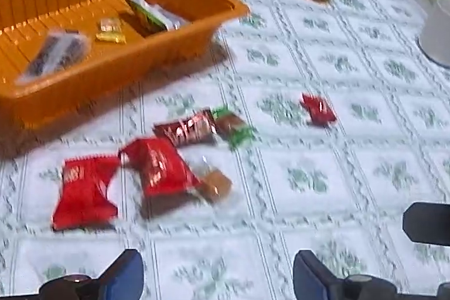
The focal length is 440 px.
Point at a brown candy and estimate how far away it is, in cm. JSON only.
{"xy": [217, 186], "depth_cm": 34.2}
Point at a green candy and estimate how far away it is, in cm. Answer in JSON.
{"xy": [235, 128], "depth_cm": 38.5}
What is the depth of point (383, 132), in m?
0.45
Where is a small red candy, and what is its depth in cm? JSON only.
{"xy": [318, 108], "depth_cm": 42.4}
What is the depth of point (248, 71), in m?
0.47
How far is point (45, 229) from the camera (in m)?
0.30
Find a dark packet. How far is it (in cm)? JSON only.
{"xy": [56, 54], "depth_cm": 38.7}
